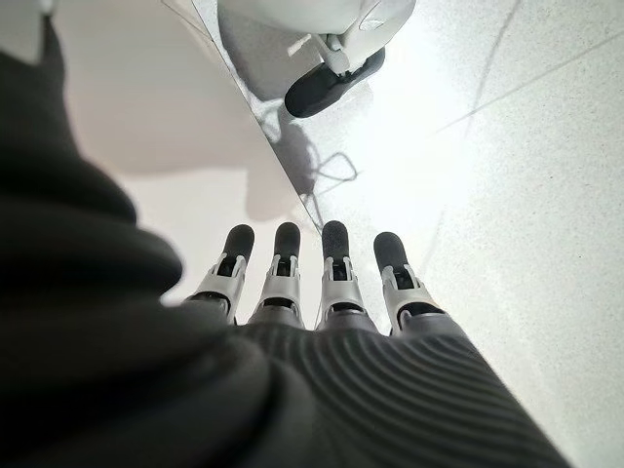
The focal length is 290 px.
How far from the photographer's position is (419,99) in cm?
49.4

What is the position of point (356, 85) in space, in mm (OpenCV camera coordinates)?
(124, -269, 512)

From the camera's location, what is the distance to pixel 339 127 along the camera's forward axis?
1.752ft

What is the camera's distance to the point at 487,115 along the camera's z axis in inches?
18.73

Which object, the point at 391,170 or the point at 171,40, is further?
the point at 391,170

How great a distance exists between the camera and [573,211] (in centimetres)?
47.6

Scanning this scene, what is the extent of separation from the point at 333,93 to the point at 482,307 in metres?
0.478

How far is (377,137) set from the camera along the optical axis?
0.523 metres

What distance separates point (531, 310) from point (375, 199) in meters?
0.347

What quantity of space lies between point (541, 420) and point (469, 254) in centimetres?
37.7

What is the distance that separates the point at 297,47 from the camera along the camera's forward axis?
51.5 centimetres

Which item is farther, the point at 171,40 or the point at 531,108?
the point at 531,108

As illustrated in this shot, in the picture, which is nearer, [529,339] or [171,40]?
[171,40]

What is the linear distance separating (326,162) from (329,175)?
24 mm

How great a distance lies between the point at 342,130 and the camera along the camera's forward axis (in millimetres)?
534

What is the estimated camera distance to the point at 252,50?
53.5 cm

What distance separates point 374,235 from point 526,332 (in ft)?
1.087

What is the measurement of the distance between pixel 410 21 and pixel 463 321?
21.22 inches

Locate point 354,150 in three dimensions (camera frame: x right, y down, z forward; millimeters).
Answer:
(126, -162, 537)

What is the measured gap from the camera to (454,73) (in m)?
0.473

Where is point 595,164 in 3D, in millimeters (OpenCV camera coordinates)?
(496, -118, 454)
